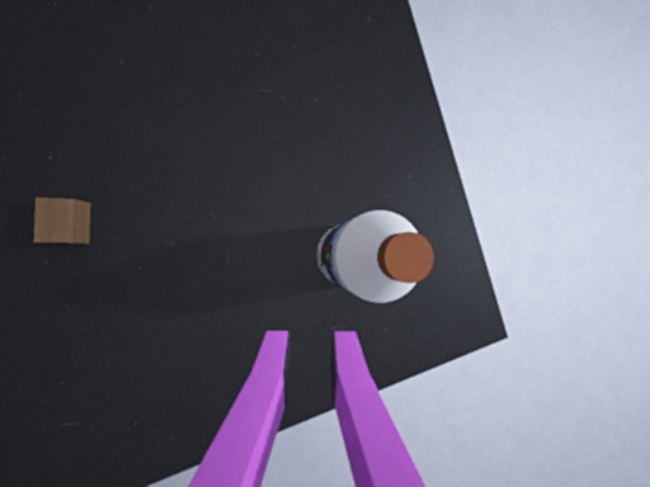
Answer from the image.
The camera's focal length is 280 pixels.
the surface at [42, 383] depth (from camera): 26.1 cm
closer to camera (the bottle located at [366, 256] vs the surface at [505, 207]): the bottle located at [366, 256]
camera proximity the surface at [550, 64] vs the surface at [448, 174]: the surface at [448, 174]
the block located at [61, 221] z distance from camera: 24.9 cm
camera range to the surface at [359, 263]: 18.6 cm
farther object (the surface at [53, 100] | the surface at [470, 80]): the surface at [470, 80]
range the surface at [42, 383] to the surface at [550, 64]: 180.9 cm
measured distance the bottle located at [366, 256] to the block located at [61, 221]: 27.1 cm
